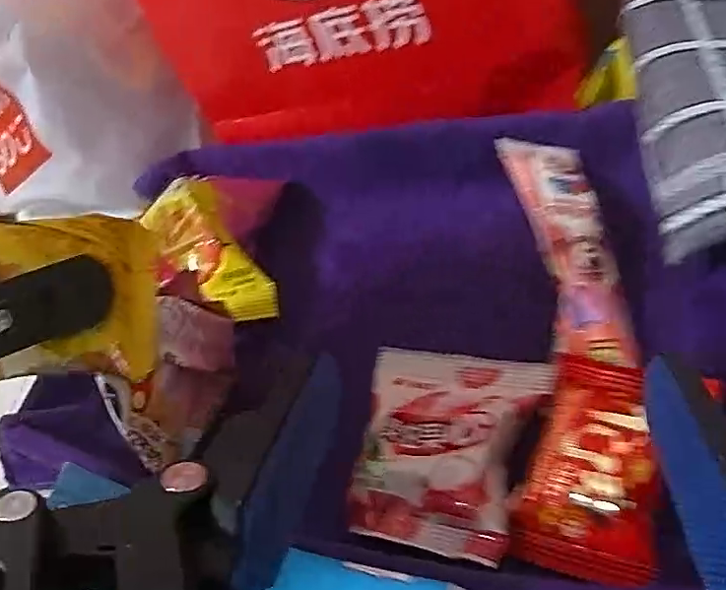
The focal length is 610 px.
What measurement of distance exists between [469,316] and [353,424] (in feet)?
0.211

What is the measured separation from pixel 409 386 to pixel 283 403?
0.126 meters

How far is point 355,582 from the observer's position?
0.139 meters

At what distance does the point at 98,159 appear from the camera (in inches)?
14.50

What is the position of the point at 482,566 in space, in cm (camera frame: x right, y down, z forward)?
(3.2, 8.4, 17.1)

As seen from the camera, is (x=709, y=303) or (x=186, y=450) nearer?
(x=709, y=303)

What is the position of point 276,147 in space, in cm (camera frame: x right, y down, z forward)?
(-5.0, -8.1, 33.4)

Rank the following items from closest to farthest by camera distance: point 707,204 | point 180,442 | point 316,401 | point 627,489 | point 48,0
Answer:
point 316,401 < point 627,489 < point 707,204 < point 180,442 < point 48,0

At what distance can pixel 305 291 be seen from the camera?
0.295 meters

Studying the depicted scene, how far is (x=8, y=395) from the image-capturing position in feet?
1.135

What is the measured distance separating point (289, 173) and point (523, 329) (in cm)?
16.9

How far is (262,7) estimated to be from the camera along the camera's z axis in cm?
27.8

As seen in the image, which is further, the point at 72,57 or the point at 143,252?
the point at 72,57

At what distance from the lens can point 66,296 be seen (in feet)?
0.523

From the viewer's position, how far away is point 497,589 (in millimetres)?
145

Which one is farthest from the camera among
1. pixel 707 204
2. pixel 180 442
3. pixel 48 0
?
pixel 48 0

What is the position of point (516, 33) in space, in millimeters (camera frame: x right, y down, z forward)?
(67, -118, 250)

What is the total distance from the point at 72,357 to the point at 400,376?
118 millimetres

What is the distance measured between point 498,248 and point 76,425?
0.221 m

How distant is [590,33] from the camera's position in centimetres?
28.3

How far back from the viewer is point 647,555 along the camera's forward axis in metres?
0.147

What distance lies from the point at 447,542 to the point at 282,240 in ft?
0.638

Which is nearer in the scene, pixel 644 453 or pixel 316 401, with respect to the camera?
pixel 316 401
